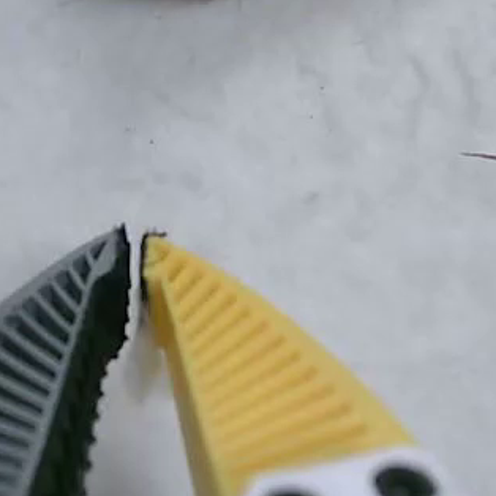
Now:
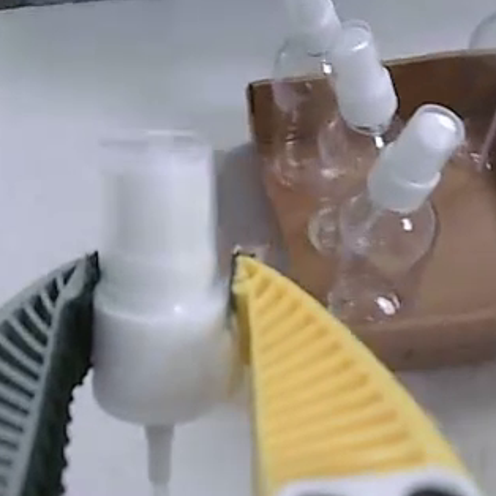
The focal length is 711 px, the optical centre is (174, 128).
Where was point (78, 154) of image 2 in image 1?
out of view
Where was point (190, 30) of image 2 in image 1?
out of view
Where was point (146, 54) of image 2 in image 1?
out of view
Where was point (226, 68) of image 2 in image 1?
out of view
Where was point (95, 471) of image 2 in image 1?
out of view
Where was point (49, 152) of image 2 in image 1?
out of view
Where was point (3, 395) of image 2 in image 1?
on the gripper
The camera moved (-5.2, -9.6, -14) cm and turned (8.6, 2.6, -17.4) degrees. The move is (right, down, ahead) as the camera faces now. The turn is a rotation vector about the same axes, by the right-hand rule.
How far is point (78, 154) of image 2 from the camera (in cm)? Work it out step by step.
Match in image 1: out of view, so can't triangulate
Estimated depth ≈ 40.8 cm
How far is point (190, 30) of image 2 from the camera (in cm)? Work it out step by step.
Match in image 1: out of view, so can't triangulate
Estimated depth ≈ 45.4 cm
